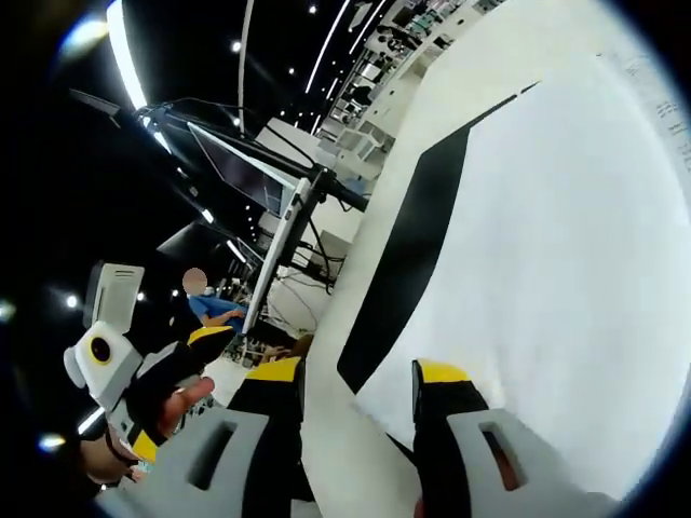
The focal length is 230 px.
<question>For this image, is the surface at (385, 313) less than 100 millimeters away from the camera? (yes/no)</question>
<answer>No.</answer>
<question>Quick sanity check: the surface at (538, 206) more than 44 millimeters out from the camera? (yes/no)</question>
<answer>Yes.</answer>
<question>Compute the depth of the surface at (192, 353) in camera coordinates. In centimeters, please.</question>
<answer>The depth is 14.7 centimeters.</answer>
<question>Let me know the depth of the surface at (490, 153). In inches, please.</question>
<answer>It's roughly 6.1 inches from the lens.</answer>
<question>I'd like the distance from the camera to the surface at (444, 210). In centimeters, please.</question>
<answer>Around 19.5 centimeters.</answer>
